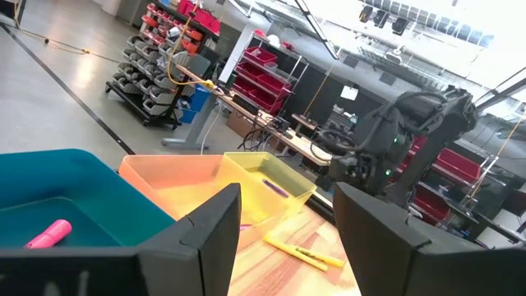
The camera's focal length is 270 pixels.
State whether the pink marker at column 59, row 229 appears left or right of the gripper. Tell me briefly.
Left, that's it.

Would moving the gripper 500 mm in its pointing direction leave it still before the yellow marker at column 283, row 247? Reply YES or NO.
NO

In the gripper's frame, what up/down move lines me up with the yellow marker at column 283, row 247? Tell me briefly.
You'd move 280 mm down.

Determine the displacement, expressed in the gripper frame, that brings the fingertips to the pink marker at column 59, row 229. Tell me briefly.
Go 218 mm left, 111 mm down and 125 mm forward.

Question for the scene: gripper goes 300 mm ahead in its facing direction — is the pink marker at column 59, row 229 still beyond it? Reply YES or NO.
NO

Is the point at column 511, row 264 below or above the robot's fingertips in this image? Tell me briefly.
The point at column 511, row 264 appears below the robot's fingertips in the image.

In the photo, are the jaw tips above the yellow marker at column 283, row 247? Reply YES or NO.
YES.

